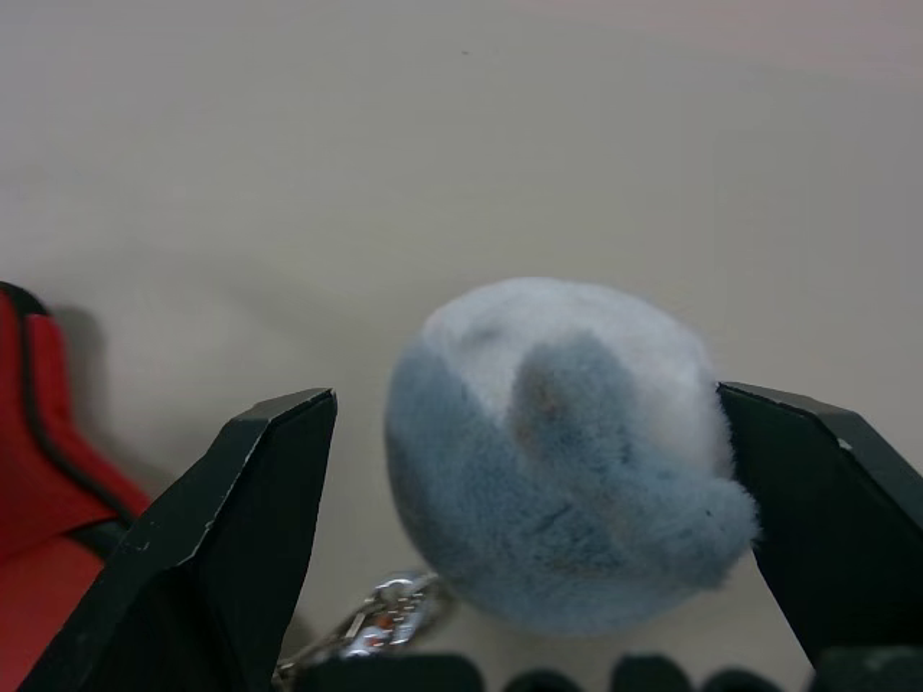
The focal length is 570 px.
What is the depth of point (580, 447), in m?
0.072
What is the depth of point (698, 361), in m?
0.096
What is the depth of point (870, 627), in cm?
6.4
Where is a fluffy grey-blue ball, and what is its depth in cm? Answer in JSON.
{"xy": [557, 447], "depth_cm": 7.4}
